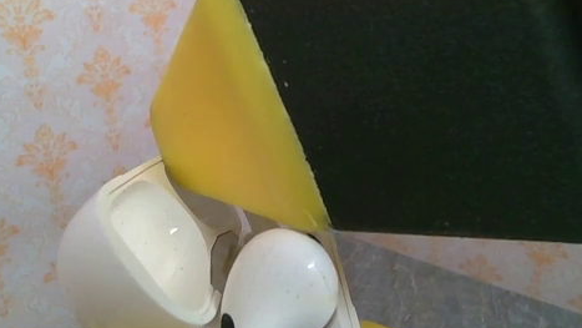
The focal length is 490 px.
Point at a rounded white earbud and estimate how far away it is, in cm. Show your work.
Pixel: (281, 288)
Edges: (224, 289), (337, 301)
Apparent size = sqrt((337 - 224)**2 + (301 - 289)**2) = 114 px
Physical size ~ 1.4 cm
Depth = focal length * physical size / apparent size = 490 * 1.4 / 114 = 6.0 cm
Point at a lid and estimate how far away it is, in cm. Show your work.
Pixel: (135, 251)
Edges: (77, 213), (217, 306)
Apparent size = sqrt((217 - 77)**2 + (306 - 213)**2) = 168 px
Physical size ~ 2.0 cm
Depth = focal length * physical size / apparent size = 490 * 2.0 / 168 = 5.8 cm
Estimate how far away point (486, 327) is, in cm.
54.2
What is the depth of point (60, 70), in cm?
45.6
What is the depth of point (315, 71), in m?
0.06
